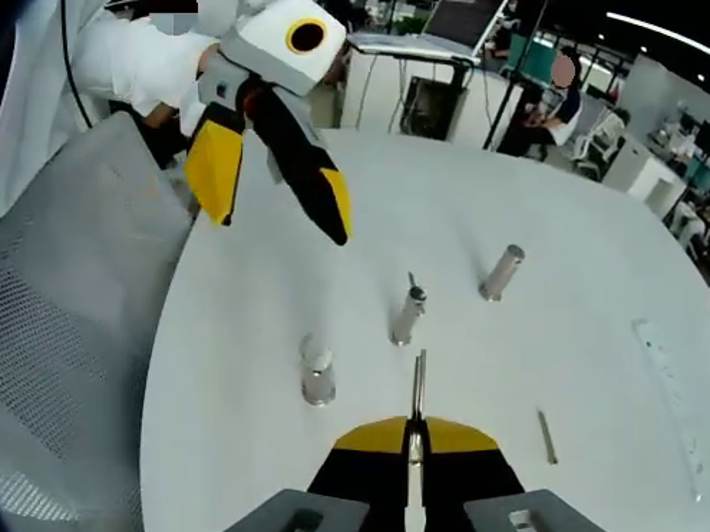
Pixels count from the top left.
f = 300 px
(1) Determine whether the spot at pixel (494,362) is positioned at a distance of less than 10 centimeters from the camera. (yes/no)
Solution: no
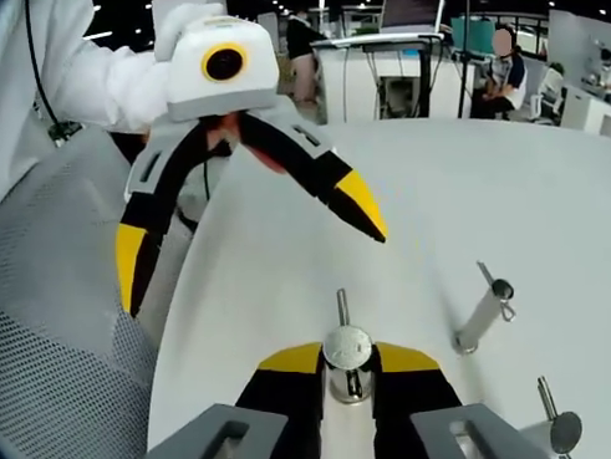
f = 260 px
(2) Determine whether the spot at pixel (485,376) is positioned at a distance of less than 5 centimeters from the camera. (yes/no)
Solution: no
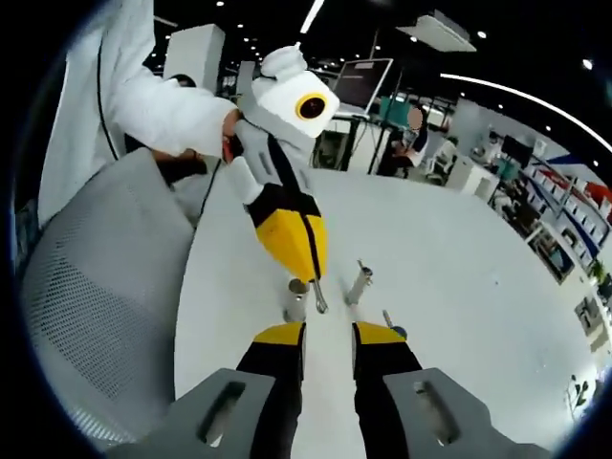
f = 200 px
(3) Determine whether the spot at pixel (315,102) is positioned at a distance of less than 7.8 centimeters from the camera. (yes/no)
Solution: no
